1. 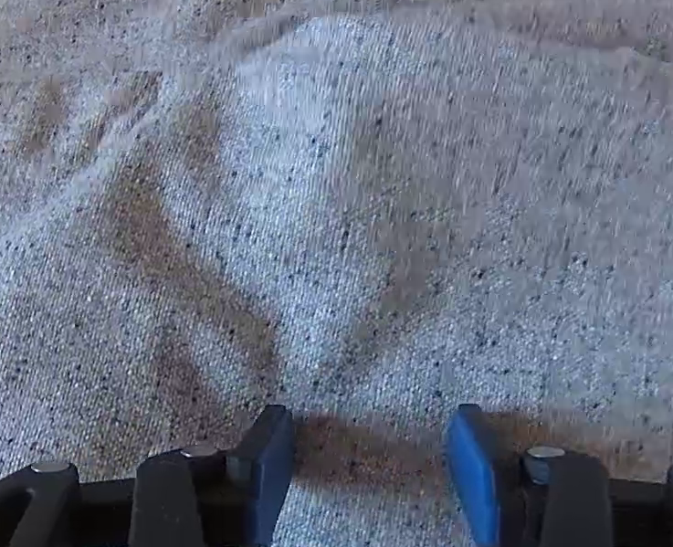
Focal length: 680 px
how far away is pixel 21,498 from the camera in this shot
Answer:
8.9 cm
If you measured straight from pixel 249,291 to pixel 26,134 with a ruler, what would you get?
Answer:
9.2 cm
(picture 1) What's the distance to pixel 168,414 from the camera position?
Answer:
14.6 cm
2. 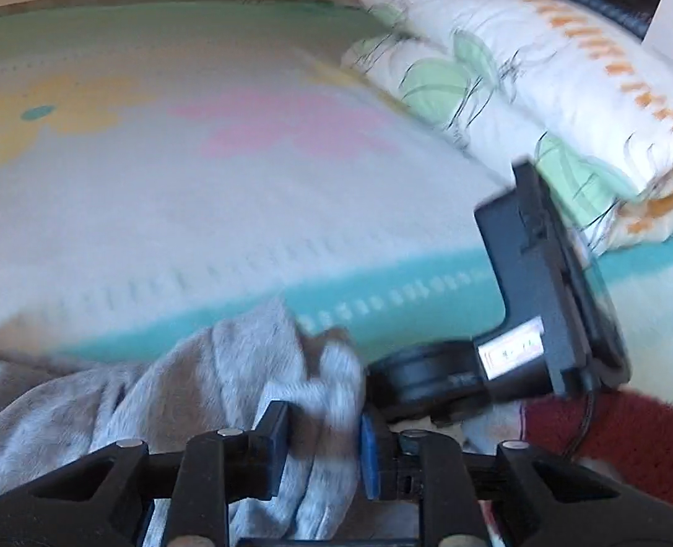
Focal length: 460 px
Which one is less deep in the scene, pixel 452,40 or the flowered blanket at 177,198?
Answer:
The flowered blanket at 177,198
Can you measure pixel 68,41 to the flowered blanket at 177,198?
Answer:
60.6 cm
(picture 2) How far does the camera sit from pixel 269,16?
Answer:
103.3 cm
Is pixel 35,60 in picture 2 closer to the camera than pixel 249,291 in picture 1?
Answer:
No
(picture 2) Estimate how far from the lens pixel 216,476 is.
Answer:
8.0 cm
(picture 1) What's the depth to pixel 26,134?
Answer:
18.8 cm
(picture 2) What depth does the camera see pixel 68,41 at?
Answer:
72.2 cm
